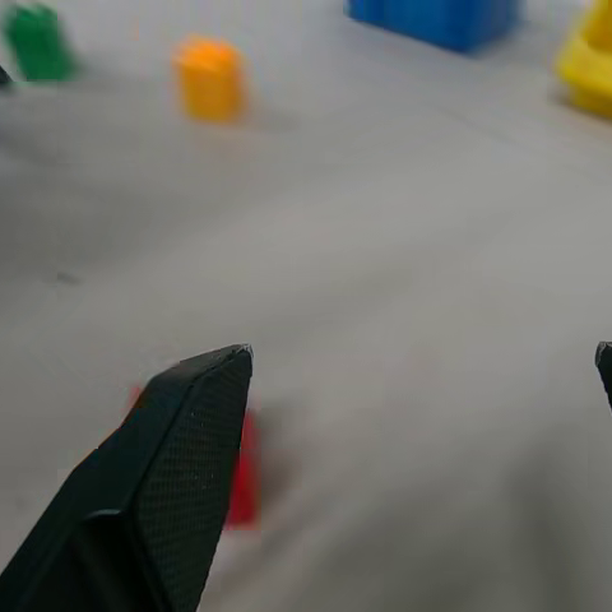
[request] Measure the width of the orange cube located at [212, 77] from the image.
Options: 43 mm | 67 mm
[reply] 43 mm
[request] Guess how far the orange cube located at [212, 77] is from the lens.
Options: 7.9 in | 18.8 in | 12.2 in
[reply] 12.2 in
